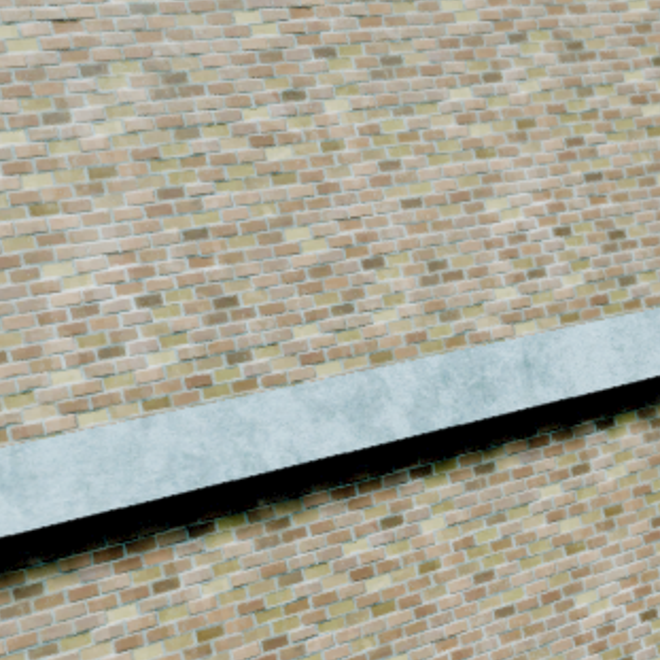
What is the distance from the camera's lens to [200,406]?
11.0 ft

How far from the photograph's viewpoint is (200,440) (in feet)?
11.0

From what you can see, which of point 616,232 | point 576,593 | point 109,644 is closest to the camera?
point 109,644

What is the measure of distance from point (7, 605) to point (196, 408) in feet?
4.01

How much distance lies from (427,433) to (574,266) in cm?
133

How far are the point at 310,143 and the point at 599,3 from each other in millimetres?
2042

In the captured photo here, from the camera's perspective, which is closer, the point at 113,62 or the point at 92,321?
the point at 92,321

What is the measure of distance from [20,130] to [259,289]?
1.31 meters

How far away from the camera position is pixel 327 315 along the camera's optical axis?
364 centimetres

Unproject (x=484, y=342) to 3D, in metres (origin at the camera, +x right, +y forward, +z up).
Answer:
(0.88, 3.74, -0.09)

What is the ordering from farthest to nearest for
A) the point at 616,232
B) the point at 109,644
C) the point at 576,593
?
the point at 616,232, the point at 576,593, the point at 109,644

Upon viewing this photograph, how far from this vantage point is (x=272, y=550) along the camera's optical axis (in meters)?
3.40

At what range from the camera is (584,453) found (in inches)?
146

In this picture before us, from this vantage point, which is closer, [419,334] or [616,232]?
[419,334]

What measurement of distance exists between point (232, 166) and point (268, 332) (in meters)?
0.87

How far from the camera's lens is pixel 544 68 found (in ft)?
13.3

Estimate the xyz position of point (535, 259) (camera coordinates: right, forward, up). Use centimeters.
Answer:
(120, 386, 39)

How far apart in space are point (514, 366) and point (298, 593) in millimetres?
1660

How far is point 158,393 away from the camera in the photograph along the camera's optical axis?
3.45m

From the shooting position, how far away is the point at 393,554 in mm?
3475

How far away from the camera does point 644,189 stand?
13.3 ft

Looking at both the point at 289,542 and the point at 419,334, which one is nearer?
the point at 289,542

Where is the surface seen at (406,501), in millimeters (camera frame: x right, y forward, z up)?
(421, 3531, -932)
